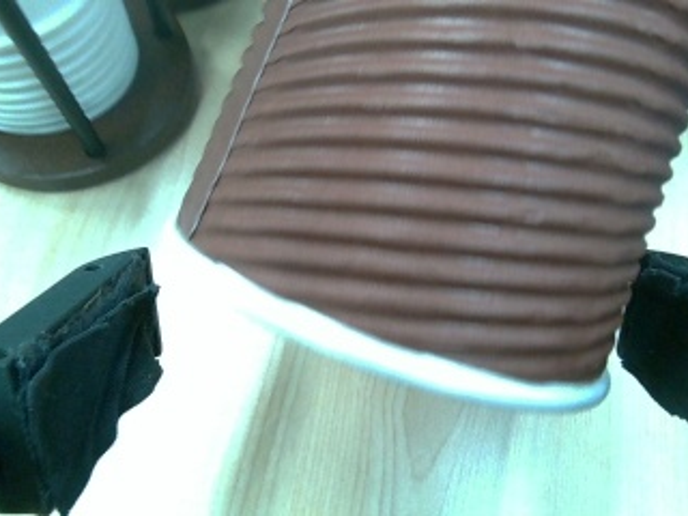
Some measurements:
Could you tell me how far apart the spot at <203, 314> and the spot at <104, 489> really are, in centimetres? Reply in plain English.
distance from the spot at <203, 314> to the spot at <104, 489> is roughly 6.6 cm
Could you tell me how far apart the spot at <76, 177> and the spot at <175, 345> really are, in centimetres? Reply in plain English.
distance from the spot at <76, 177> to the spot at <175, 345> is roughly 7.7 cm
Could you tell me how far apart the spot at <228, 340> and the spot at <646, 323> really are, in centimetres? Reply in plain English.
distance from the spot at <228, 340> to the spot at <646, 323> is roughly 13.9 cm
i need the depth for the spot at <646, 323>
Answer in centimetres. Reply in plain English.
From where the picture was taken, the spot at <646, 323> is about 7.2 cm away.
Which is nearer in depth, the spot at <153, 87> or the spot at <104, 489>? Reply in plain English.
Of the spot at <153, 87> and the spot at <104, 489>, the camera is closer to the spot at <104, 489>.
